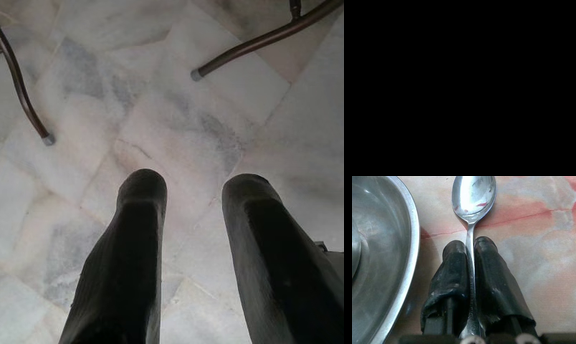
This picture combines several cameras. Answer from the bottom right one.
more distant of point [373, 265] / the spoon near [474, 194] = The spoon near [474, 194].
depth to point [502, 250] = 10.3 cm.
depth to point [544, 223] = 11.2 cm.
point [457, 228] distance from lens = 11.4 cm.
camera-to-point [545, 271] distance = 9.4 cm.
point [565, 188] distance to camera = 13.0 cm.
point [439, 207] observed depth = 12.6 cm.
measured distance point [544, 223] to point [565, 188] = 5.0 cm.
